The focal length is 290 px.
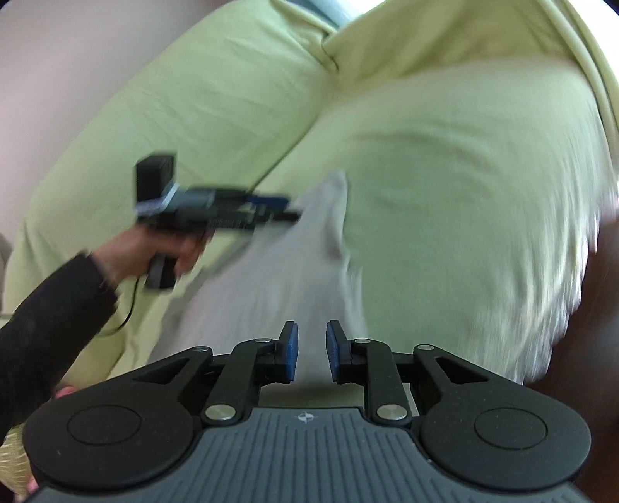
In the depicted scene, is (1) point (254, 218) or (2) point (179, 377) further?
(1) point (254, 218)

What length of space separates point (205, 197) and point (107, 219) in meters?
0.398

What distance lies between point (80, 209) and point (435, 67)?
83.9 cm

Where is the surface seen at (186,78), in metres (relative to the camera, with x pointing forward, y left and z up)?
(0.552, 0.304, 0.456)

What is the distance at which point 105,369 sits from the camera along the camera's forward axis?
2.173ft

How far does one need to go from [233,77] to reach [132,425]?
75.0cm

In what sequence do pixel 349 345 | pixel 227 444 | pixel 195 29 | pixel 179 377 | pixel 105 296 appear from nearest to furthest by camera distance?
1. pixel 227 444
2. pixel 179 377
3. pixel 349 345
4. pixel 105 296
5. pixel 195 29

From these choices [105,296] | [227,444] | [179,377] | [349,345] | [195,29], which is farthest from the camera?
[195,29]

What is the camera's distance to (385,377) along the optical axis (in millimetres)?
74

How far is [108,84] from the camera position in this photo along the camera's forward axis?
0.674 meters

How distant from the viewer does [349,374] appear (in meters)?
0.096

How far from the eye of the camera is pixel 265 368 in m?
0.091

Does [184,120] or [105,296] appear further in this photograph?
[184,120]

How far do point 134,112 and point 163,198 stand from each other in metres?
0.432

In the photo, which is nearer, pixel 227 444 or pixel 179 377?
pixel 227 444

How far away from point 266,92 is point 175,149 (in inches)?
10.27

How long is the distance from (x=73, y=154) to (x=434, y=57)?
837 millimetres

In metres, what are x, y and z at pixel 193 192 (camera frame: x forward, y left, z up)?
(0.336, 0.148, 0.093)

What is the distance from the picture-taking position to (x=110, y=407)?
0.051m

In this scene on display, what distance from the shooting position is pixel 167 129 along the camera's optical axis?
1.833 ft

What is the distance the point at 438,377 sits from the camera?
7.1 cm

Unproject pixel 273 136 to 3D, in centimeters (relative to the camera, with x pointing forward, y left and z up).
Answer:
(65.6, 9.3, 31.6)

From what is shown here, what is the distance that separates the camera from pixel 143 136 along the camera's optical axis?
0.539 metres
